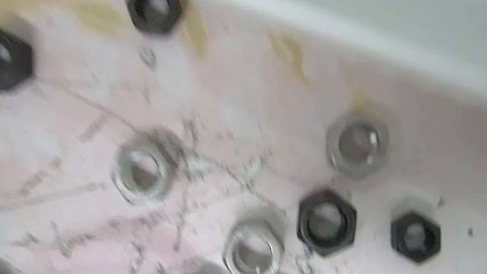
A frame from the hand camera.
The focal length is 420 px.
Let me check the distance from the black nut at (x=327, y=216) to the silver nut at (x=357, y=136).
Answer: approx. 3.5 cm
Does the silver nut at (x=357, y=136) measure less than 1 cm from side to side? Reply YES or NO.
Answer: NO
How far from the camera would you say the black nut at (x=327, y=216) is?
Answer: approx. 18.6 cm
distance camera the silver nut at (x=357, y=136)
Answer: approx. 18.5 cm
